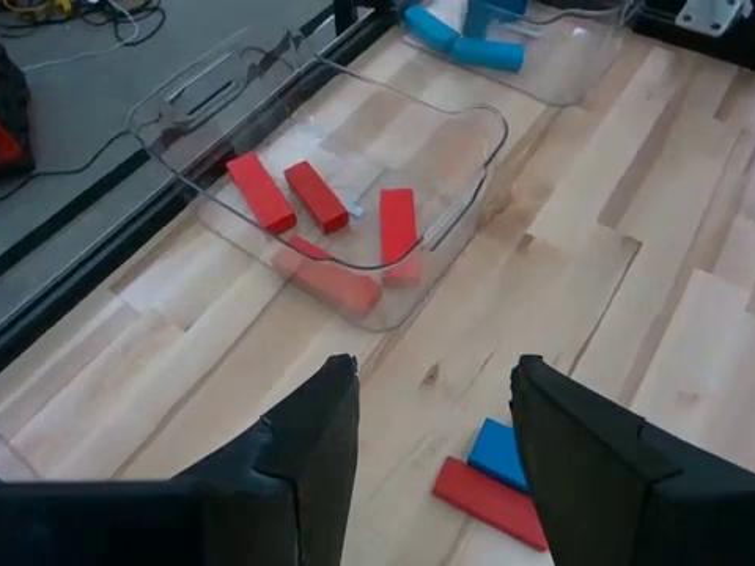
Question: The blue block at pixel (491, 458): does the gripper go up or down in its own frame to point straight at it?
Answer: down

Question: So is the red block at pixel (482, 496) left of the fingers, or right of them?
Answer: right

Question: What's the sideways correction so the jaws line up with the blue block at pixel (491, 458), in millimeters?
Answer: right: 52 mm

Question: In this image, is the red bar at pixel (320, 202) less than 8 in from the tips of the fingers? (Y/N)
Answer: N

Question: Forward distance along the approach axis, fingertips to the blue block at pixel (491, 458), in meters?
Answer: about 0.162 m

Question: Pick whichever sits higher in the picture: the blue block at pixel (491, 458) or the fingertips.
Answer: the fingertips

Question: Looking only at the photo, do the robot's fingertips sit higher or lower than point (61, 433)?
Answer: higher

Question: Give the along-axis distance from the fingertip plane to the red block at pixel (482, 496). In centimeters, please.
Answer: about 15.5 cm

